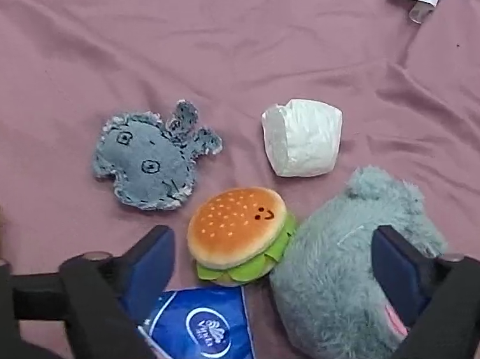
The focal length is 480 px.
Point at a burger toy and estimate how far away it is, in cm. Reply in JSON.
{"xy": [240, 232], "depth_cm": 21.5}
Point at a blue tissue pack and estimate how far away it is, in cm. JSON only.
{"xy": [193, 324], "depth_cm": 19.9}
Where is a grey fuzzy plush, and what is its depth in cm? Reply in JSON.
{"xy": [328, 295], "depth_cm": 18.1}
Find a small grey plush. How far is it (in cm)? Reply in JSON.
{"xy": [148, 157], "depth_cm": 24.6}
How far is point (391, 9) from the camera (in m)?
0.40
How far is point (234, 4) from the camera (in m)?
0.35
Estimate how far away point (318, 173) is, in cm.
27.1
